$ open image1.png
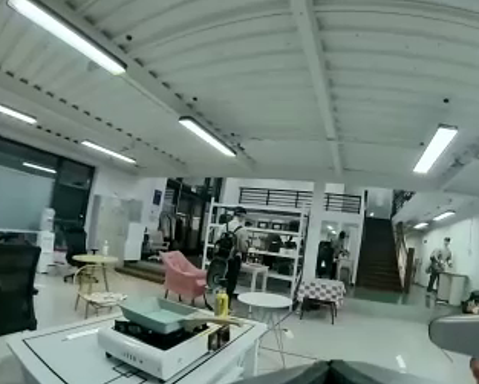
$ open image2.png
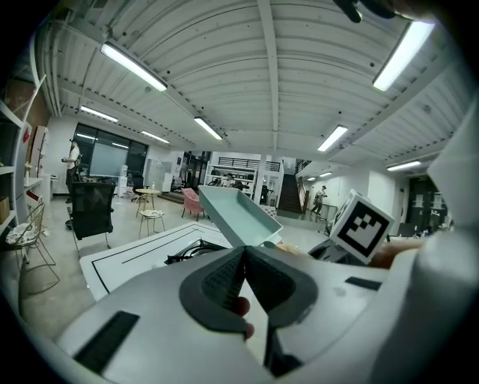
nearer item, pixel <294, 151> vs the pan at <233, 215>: the pan at <233, 215>
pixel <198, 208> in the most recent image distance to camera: 9.8 feet
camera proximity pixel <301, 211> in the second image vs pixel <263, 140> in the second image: pixel <263, 140> in the second image
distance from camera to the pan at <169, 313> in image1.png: 2.3 feet
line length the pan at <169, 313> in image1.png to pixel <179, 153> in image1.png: 15.7 feet
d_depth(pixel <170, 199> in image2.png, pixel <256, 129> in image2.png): 5.5 feet
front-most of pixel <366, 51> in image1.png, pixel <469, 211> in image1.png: pixel <366, 51> in image1.png
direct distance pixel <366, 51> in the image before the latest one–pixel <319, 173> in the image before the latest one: 9.4 feet
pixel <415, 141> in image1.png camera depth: 8.7 feet
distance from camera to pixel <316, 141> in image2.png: 9.3 feet
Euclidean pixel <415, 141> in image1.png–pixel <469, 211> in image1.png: 8.9 feet
